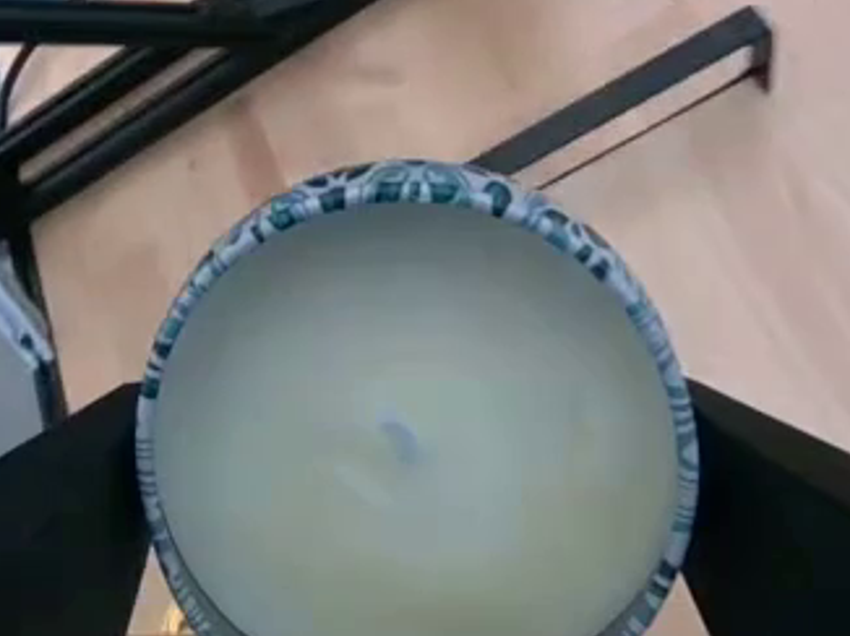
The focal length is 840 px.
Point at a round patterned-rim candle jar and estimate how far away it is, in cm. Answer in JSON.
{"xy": [421, 473], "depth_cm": 9.2}
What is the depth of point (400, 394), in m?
0.09
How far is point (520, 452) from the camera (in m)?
0.09
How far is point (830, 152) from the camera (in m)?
0.39
